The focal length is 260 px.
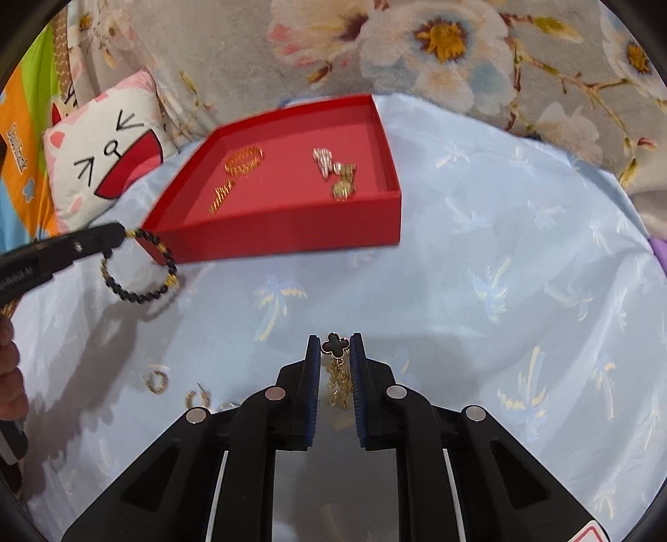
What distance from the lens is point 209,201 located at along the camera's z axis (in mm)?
283

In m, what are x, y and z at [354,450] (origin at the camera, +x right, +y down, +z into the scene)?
(0.010, 0.089, 0.113)

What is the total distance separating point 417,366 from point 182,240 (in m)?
0.208

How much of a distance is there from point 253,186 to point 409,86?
26.8 cm

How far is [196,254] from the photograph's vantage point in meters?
0.213

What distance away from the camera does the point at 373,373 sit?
0.090 metres

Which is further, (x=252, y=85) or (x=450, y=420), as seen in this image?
(x=252, y=85)

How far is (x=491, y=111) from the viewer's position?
0.266 meters

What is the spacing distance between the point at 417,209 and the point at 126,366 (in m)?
0.295

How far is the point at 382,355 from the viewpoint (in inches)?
5.83

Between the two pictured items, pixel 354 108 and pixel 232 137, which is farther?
pixel 232 137

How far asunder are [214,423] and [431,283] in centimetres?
15.8

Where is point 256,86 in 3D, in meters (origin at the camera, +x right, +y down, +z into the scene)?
(-0.144, -0.356, 0.360)

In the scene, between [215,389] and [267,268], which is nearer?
[215,389]

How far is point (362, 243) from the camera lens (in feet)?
0.647

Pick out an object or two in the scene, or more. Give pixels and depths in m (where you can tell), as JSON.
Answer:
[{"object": "black clover pendant", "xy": [334, 345], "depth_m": 0.126}, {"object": "chain", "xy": [340, 386]}, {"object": "bracelet", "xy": [142, 267]}]

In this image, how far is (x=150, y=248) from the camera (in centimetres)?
20.5

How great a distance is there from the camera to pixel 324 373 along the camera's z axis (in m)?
0.144
